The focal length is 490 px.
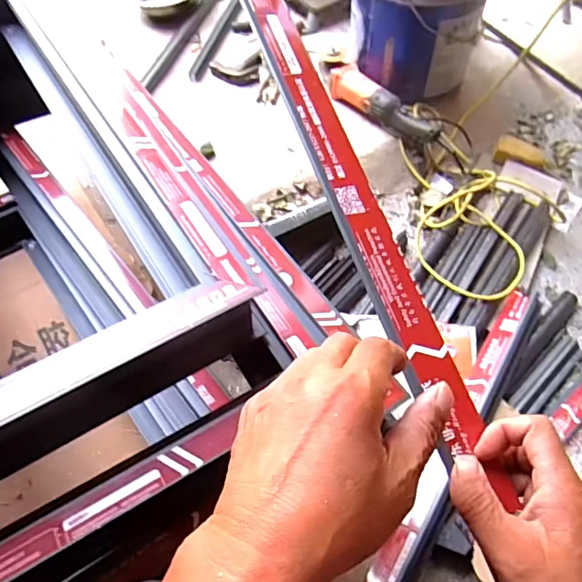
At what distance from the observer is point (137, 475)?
0.37m

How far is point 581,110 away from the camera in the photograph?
3.923ft

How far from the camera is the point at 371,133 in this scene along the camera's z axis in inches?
41.20

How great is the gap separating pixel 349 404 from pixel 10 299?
2.361 feet

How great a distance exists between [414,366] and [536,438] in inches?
3.52

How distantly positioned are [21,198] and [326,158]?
1.964ft

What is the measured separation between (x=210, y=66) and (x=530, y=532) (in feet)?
3.76

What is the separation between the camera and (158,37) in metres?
1.22

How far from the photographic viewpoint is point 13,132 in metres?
0.80

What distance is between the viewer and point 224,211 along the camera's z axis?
2.049 feet

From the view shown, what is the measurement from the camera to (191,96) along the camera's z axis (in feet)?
3.64

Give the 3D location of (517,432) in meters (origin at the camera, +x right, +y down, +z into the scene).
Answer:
(0.151, 0.095, 0.327)

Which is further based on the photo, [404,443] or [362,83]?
[362,83]

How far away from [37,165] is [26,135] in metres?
0.09

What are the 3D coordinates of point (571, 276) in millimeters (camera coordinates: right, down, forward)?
(553, -29, 961)

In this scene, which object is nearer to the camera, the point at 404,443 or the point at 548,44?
the point at 404,443

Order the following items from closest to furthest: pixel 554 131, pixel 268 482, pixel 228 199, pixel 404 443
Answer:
pixel 268 482 → pixel 404 443 → pixel 228 199 → pixel 554 131

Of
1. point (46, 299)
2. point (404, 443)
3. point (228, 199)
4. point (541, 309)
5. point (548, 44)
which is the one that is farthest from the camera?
point (548, 44)

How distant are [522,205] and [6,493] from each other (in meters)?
1.01

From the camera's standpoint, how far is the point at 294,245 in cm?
84.6

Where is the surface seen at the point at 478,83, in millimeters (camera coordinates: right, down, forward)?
(442, -487, 1140)

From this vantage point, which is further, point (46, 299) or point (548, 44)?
point (548, 44)

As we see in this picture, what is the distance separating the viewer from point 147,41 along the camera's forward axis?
1209 mm
